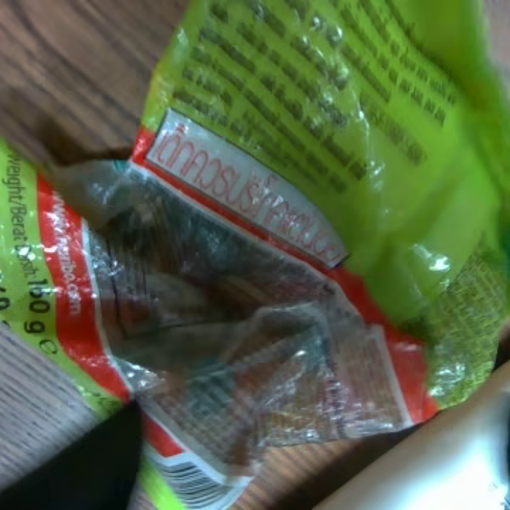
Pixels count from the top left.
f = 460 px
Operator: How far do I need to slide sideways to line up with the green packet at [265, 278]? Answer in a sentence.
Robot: The arm's lateral step to align the jaws with the green packet at [265, 278] is 0.011 metres left.
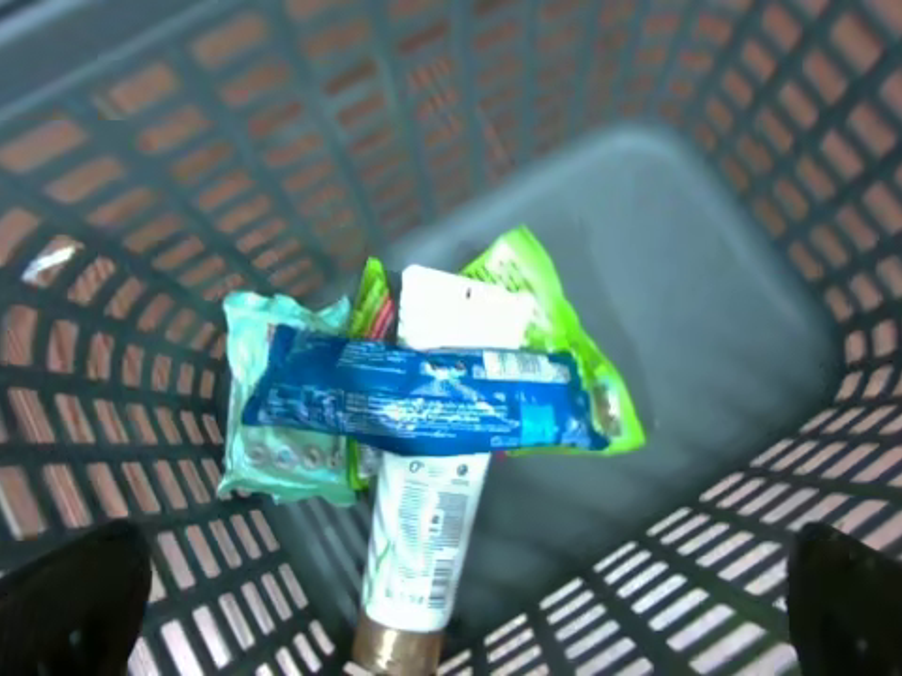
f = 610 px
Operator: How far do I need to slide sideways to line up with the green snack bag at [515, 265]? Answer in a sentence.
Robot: The arm's lateral step to align the jaws with the green snack bag at [515, 265] is 0.032 metres right.
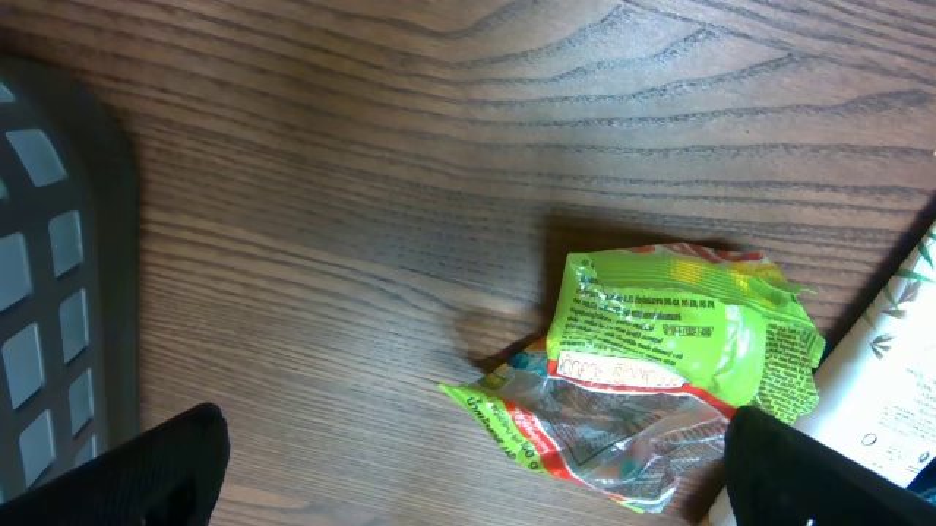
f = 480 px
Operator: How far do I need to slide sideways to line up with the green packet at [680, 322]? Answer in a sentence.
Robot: The arm's lateral step to align the jaws with the green packet at [680, 322] is 0.071 metres right.
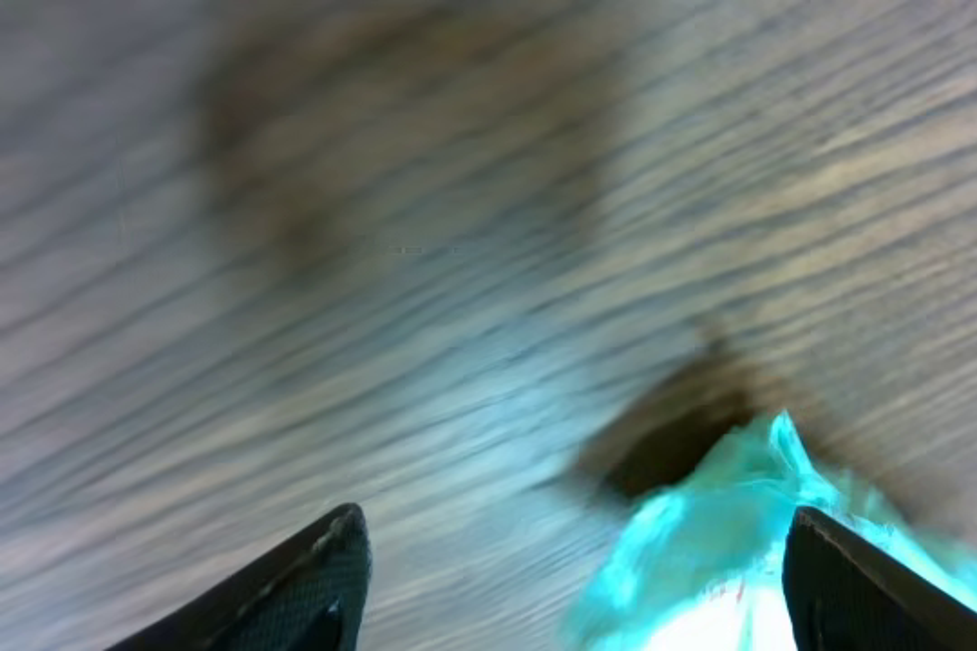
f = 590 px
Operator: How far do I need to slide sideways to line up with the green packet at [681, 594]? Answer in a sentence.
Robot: The arm's lateral step to align the jaws with the green packet at [681, 594] is 0.026 metres right.
